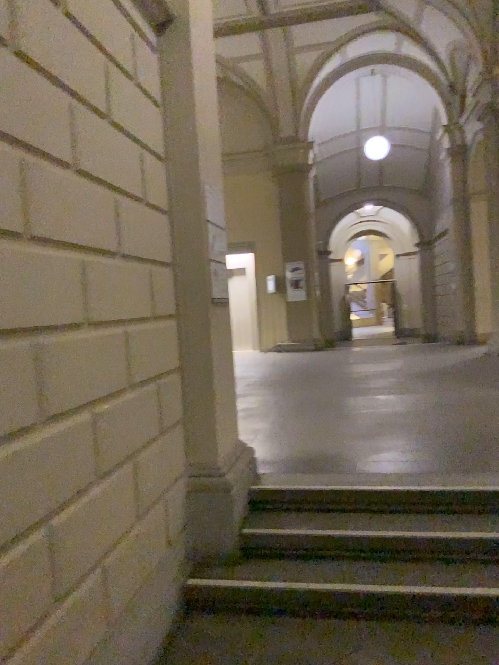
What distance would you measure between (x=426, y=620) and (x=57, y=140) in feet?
8.37

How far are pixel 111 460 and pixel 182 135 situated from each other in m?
1.85

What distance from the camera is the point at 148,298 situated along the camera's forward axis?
2.66 metres

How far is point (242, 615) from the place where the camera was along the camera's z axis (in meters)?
2.67

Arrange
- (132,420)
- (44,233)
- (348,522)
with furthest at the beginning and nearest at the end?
(348,522), (132,420), (44,233)

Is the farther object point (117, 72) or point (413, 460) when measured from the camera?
point (413, 460)

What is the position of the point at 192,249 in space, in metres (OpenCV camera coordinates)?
(-0.32, -0.44, 3.17)

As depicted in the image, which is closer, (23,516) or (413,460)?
(23,516)

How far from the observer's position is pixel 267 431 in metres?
4.70

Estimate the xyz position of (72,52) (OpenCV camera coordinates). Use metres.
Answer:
(-0.64, -0.99, 2.00)

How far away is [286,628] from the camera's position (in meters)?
2.55

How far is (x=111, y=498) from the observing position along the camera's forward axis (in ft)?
7.00

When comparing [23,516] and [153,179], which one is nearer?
[23,516]

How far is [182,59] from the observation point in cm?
308

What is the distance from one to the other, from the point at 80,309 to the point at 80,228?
0.97 ft

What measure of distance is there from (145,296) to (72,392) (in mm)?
841

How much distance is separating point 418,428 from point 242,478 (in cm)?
170

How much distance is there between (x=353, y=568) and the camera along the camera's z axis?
2820mm

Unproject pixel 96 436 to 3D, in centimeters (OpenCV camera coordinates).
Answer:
(-56, 41, 203)

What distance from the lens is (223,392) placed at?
329 centimetres

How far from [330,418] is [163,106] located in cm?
307

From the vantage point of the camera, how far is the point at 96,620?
1.95 metres

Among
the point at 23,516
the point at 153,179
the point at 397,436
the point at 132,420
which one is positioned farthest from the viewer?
the point at 397,436
